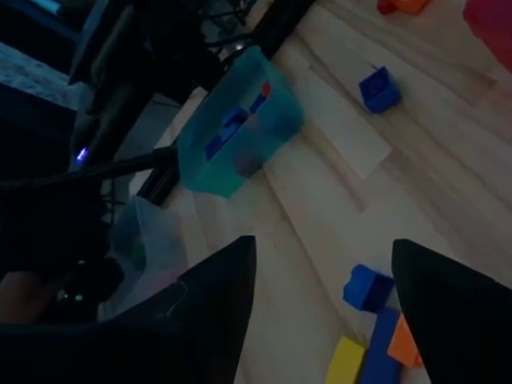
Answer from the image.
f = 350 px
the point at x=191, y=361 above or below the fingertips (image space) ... Below.
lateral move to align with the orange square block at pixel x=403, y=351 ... Right: 6.3cm.
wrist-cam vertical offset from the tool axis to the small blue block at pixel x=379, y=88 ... Up: 2.7cm.
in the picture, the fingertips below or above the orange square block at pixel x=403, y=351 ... Above.
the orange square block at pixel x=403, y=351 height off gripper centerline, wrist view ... Down: 12.8cm.
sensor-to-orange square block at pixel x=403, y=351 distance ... 23.5cm.
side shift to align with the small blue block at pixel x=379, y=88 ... Right: 7.3cm.
